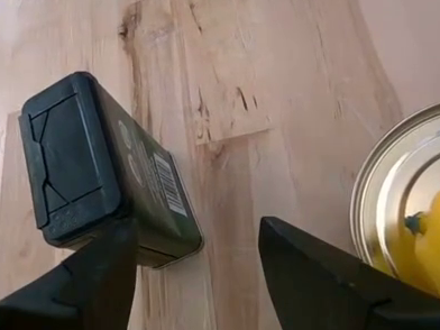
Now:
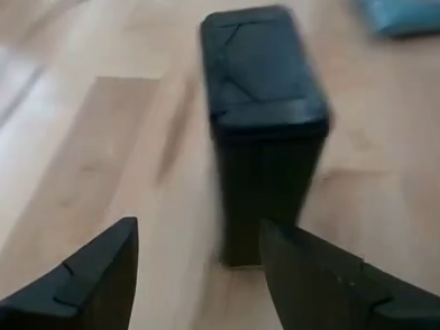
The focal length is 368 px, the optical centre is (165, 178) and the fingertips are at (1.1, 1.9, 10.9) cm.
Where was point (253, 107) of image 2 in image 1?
[69, 208]
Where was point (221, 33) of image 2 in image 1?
[36, 125]
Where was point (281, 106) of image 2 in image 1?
[90, 200]
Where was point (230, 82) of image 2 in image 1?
[49, 186]
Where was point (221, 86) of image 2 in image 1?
[44, 193]
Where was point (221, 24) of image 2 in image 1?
[35, 113]
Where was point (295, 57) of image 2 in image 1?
[93, 139]
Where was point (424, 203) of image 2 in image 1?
[305, 150]
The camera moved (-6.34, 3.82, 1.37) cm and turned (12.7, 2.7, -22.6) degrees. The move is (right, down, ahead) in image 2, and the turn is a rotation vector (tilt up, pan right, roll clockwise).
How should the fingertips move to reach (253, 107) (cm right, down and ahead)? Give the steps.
Same point in image 1: (69, 208)
Lens distortion: small
With the camera's turn undone = (69, 208) rotated by (-12.7, -2.7, 22.6) degrees = (27, 246)
Parallax in x = 27 - 253 = -226 px
Pixels from centre = 27 - 165 = -138 px
Depth = (focal length · move right - pixels from centre · move ahead) / parallax = (368 · (-6.34) - (-138) · 1.37) / (-226) = (-2333.12 - (-189.06)) / (-226) = -2144.06 / (-226) = 9.5 cm
Right of the camera = (x - centre x) · depth / focal length = (253 - 165) · 9.5 / 368 = 2.3 cm
Down from the camera = (y - centre y) · depth / focal length = (107 - 178) · 9.5 / 368 = -1.8 cm
From the fingertips = (right, down, depth) - fingertips = (2.3, -1.8, 9.5) - (1.1, 1.9, 10.9) = (1.2, -3.7, -1.4) cm
Would closing now pinch that exact spot? no
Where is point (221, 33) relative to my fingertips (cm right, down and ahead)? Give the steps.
Same point in image 1: (36, 125)
Lens distortion: small
With the camera's turn undone = (36, 125) rotated by (-12.7, -2.7, 22.6) degrees = (34, 156)
Parallax in x = 34 - 221 = -187 px
Pixels from centre = 34 - 165 = -131 px
Depth = (focal length · move right - pixels from centre · move ahead) / parallax = (368 · (-6.34) - (-131) · 1.37) / (-187) = (-2333.12 - (-179.47)) / (-187) = -2153.65 / (-187) = 11.5 cm
Right of the camera = (x - centre x) · depth / focal length = (221 - 165) · 11.5 / 368 = 1.8 cm
Down from the camera = (y - centre y) · depth / focal length = (33 - 178) · 11.5 / 368 = -4.5 cm
From the fingertips = (right, down, depth) - fingertips = (1.8, -4.5, 11.5) - (1.1, 1.9, 10.9) = (0.7, -6.4, 0.6) cm
Would closing now pinch that exact spot? no
